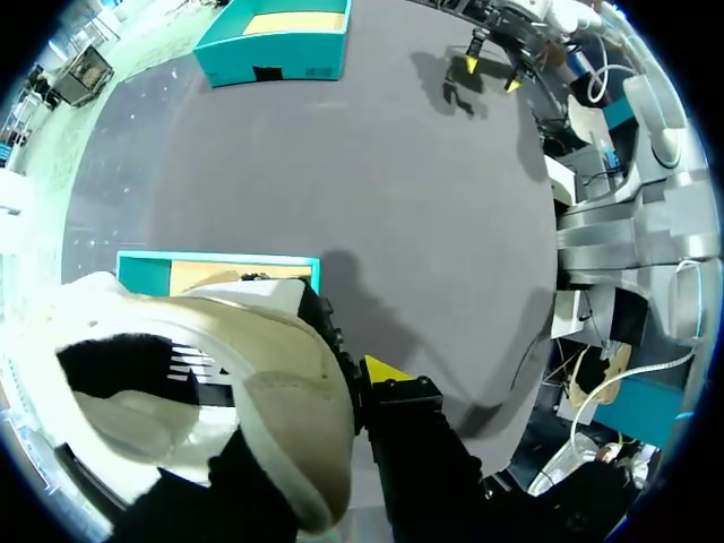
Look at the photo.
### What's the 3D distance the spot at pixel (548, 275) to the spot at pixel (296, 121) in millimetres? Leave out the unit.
689

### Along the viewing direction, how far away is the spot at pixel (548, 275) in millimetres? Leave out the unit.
471

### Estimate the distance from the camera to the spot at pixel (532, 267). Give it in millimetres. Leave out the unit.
462

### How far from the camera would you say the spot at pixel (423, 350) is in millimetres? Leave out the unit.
420

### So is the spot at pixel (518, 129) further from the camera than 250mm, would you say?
Yes.

